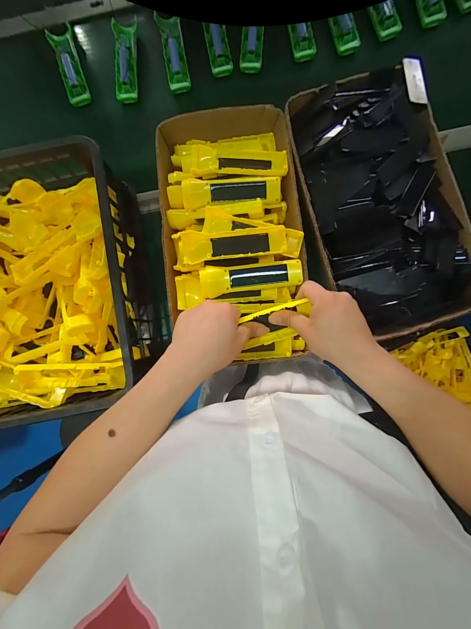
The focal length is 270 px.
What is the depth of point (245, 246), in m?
0.42
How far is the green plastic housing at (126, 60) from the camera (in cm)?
56.1
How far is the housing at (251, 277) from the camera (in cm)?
42.2
